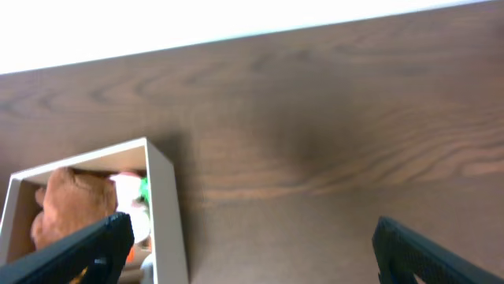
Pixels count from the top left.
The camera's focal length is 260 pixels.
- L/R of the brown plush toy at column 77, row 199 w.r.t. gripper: left
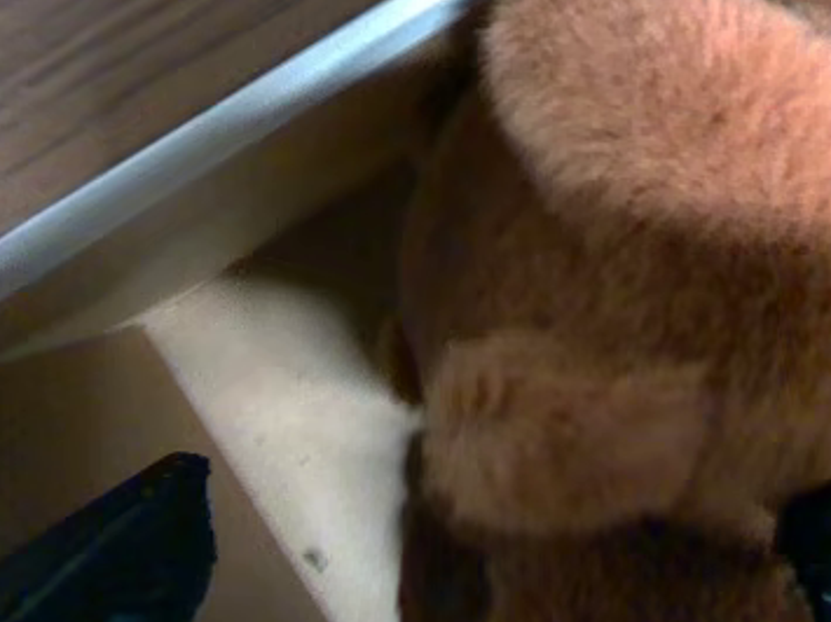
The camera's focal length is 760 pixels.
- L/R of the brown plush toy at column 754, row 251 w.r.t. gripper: right
